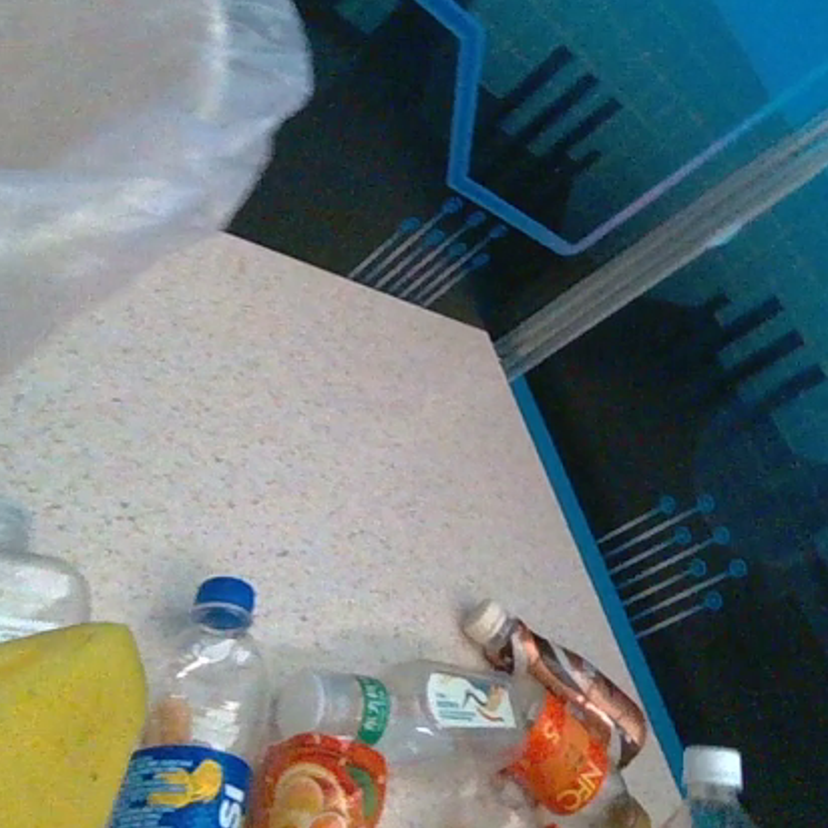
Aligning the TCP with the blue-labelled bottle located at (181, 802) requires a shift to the left.
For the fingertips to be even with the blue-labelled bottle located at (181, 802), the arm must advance 133 millimeters.
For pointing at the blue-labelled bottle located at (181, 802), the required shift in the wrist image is down.
